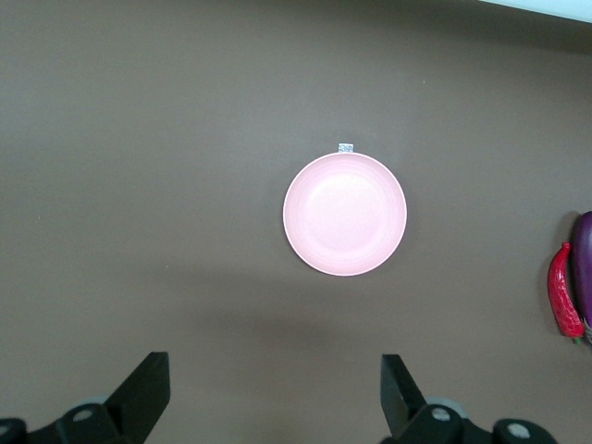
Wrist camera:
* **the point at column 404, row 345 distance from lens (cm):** 62.0
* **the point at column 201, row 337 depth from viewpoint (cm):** 60.8
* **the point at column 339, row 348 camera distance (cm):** 61.7
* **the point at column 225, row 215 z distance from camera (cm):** 59.2
